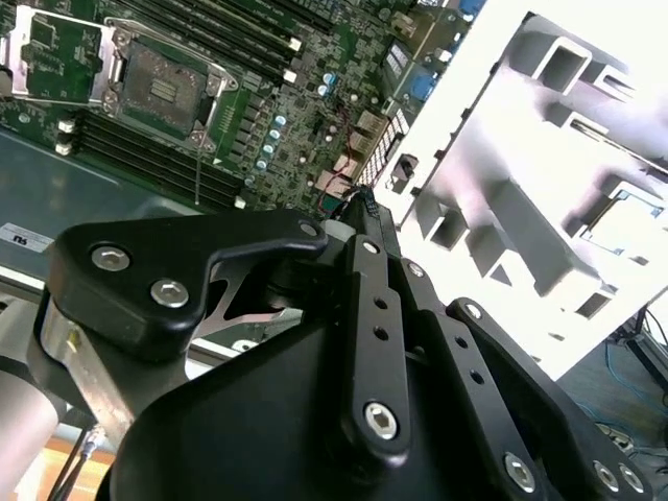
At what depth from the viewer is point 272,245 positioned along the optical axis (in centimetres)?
10.4

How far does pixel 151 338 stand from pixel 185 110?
299 mm

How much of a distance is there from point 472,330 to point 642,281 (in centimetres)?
42.6

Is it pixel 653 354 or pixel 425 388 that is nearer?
pixel 425 388

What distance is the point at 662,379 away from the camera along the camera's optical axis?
1.010 metres

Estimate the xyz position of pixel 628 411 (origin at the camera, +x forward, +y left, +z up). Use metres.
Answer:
(1.779, -1.290, -0.717)

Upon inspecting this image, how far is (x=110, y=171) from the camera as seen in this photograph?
0.359 m

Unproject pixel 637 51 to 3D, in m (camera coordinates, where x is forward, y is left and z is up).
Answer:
(0.309, -0.230, 0.148)

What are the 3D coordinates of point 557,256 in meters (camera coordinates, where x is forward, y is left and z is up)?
(0.268, -0.147, -0.006)

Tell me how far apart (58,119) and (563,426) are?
0.399m

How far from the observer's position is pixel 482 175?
14.44 inches

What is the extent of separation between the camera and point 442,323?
101 mm

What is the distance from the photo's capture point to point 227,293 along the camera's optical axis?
101 mm

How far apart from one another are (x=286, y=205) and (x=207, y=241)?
28.1 centimetres

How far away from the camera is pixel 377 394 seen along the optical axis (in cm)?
7.0

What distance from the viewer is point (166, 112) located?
12.95 inches

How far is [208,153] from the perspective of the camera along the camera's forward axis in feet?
1.143

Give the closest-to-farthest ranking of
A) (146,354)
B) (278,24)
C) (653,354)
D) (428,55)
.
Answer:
(146,354)
(428,55)
(278,24)
(653,354)

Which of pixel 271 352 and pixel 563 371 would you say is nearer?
pixel 271 352

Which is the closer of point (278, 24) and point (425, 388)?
point (425, 388)

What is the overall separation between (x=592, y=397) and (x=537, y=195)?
5.827 feet

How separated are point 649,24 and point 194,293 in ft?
1.251

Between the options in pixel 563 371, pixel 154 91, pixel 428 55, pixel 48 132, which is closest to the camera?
pixel 428 55
